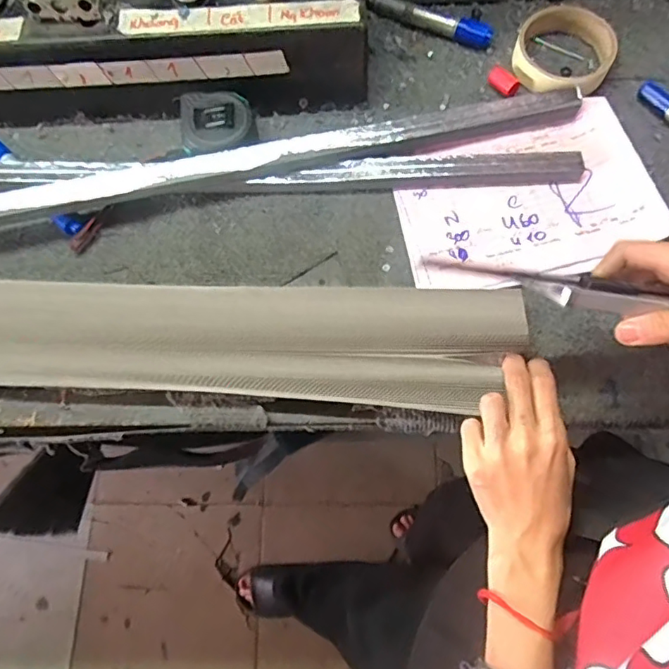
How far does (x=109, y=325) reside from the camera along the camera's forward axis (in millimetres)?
423

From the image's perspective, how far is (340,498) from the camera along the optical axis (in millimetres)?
1288

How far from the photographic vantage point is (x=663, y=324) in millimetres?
329

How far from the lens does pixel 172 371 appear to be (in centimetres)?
41.0

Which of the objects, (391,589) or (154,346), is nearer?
(154,346)

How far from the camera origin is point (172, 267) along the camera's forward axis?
46.3 cm

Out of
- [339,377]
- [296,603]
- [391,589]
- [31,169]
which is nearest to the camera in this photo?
[339,377]

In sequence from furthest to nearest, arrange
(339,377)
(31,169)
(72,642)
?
(72,642) → (31,169) → (339,377)

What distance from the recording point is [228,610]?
4.074 ft

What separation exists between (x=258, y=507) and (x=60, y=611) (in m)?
0.491

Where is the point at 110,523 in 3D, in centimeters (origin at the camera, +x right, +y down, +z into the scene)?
(-53.0, 44.6, 130.3)

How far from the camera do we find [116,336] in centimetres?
42.1

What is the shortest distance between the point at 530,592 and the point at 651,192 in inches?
12.94

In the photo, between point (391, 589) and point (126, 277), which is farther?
point (391, 589)

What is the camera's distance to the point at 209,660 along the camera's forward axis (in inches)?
47.39

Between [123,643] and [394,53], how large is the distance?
128.7 cm

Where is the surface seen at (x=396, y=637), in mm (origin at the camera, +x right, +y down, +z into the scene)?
(74, 358, 652)

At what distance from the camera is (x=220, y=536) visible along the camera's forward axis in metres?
1.297

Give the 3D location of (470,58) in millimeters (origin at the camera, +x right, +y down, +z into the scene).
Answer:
(128, -261, 521)

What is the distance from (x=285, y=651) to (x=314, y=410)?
990 mm

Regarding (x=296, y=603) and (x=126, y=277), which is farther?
(x=296, y=603)

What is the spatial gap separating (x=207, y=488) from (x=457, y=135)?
1.093m

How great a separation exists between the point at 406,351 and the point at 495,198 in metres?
0.165
